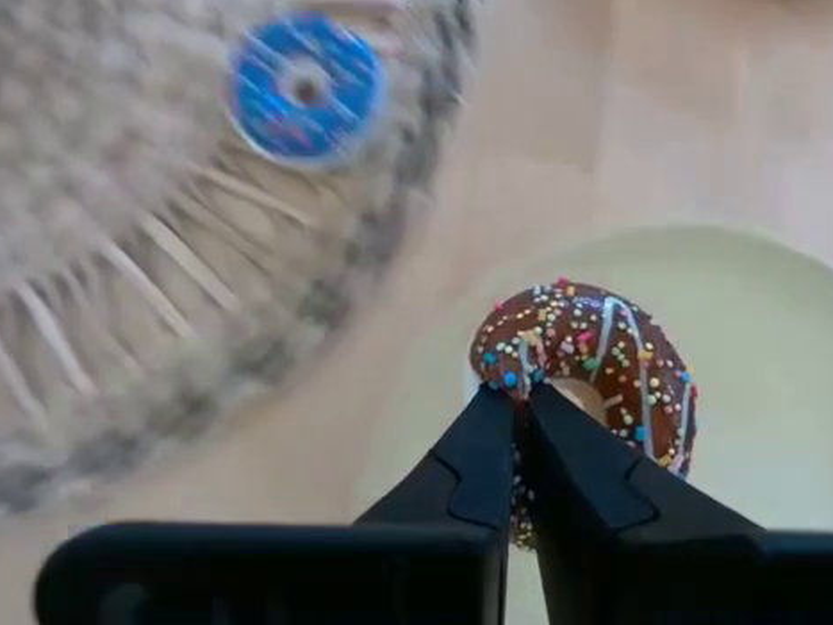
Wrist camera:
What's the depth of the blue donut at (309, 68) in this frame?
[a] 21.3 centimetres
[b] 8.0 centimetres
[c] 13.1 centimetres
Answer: [a]
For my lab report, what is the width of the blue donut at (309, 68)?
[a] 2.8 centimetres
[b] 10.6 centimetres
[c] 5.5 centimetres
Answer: [c]
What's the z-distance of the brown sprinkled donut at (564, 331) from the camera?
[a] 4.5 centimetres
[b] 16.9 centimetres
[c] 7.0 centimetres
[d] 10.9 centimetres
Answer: [d]
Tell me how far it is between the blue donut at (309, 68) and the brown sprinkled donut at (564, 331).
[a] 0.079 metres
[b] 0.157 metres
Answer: [b]
